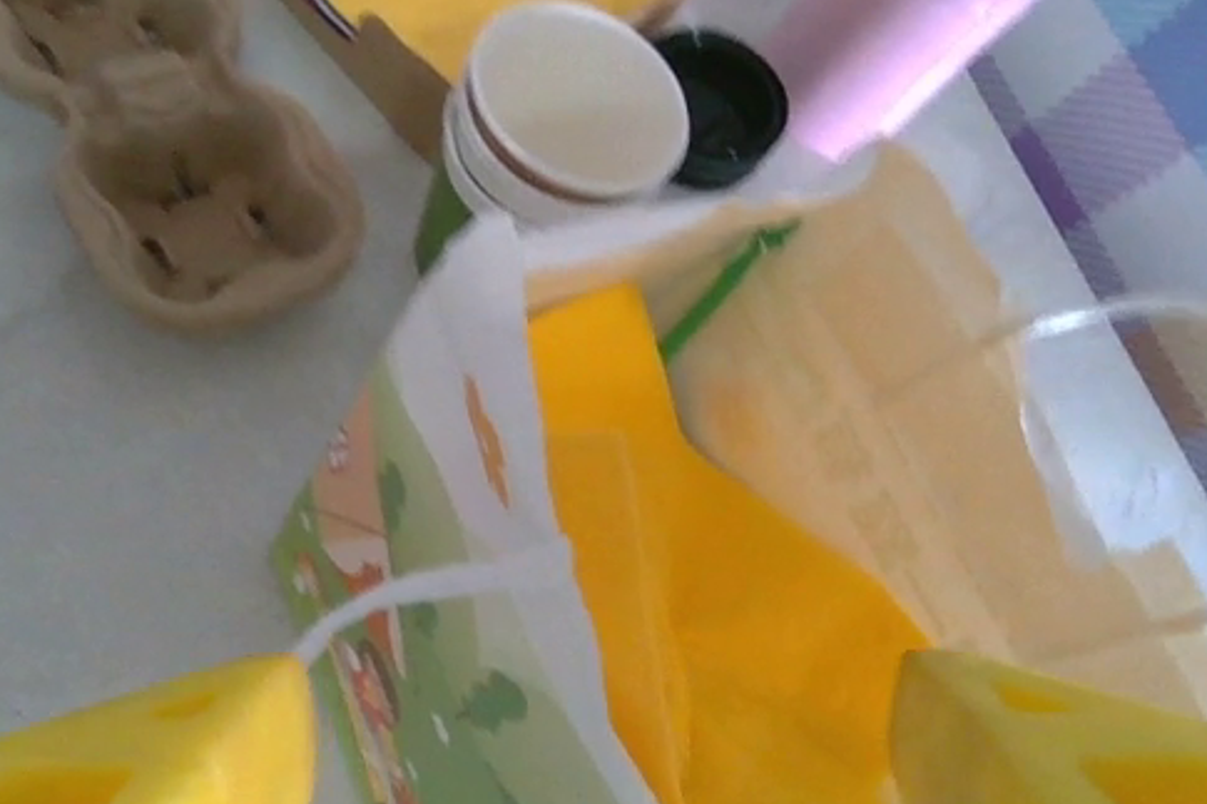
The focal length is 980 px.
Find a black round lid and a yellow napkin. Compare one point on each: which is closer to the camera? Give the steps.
Black round lid: at (720, 105), depth ≈ 56.1 cm
Yellow napkin: at (683, 608), depth ≈ 30.0 cm
Comparison: 30.0 < 56.1
Answer: yellow napkin
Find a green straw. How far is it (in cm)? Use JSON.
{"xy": [720, 289], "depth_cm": 28.7}
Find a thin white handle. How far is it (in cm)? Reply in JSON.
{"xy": [429, 586], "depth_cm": 16.5}
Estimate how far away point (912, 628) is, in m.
0.279
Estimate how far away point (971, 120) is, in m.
0.715
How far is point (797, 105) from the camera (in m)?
0.606
